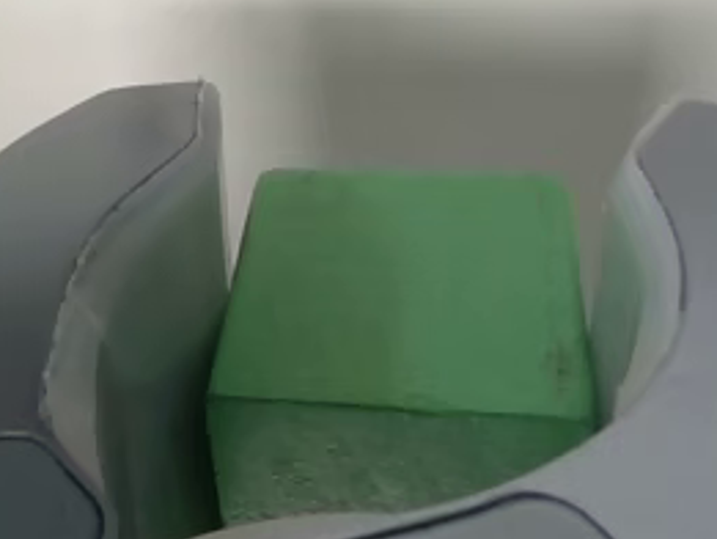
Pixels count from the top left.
1. Please verify whether the lens is less than 400 mm from point (410, 152).
Yep.
2. Next, the distance between point (482, 163) and point (528, 31). [mm]
30
3. distance camera point (342, 70)
[mm]
201
4. Quick one: depth of point (707, 70)? [mm]
200
5. please estimate depth for point (482, 163)
[mm]
215
6. In this picture, how far from the camera is point (528, 31)? [mm]
195
7. Give me the range from the camera to point (363, 56). [mm]
199
8. Guess how far point (300, 127) is from the lens. [mm]
210
